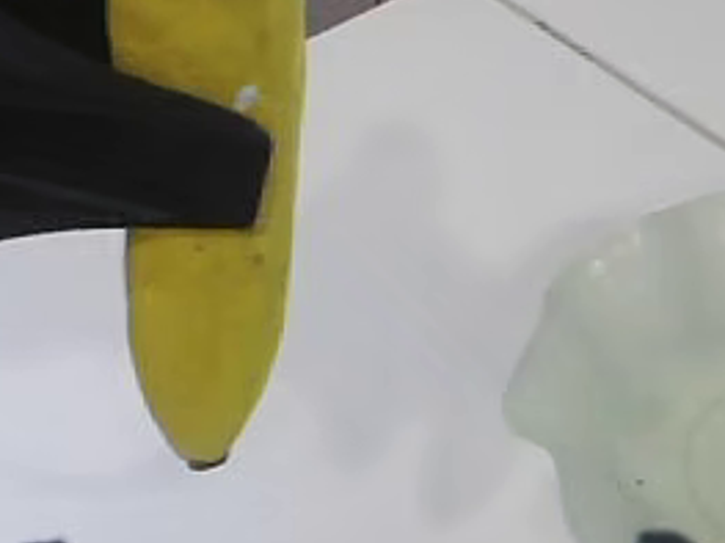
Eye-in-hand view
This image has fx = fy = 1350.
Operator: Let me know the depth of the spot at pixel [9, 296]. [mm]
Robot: It's roughly 721 millimetres from the lens.
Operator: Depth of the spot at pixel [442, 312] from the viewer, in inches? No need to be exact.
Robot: Roughly 25 inches from the viewpoint.
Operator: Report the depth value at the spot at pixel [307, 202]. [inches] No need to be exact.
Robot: It's 29 inches away.
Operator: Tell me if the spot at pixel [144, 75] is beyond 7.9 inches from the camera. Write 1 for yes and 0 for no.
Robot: 1
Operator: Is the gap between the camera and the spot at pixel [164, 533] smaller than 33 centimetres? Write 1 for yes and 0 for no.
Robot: 0
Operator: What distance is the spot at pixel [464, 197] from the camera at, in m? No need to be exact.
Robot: Around 0.71 metres.
